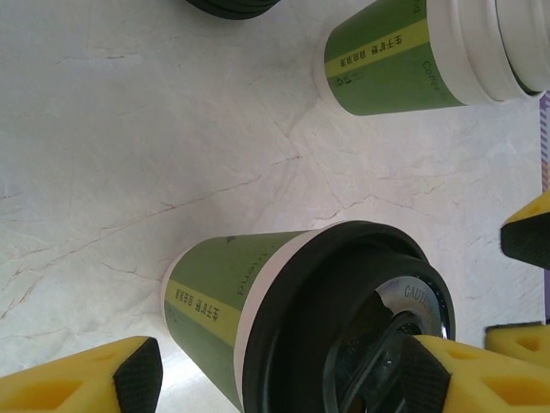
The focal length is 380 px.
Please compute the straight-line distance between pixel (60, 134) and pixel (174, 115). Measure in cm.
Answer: 5.8 centimetres
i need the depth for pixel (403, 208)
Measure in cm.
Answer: 33.5 centimetres
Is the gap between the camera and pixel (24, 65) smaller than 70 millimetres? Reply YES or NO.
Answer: NO
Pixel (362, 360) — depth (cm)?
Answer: 10.7 centimetres
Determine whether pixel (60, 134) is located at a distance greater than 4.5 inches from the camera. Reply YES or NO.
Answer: YES
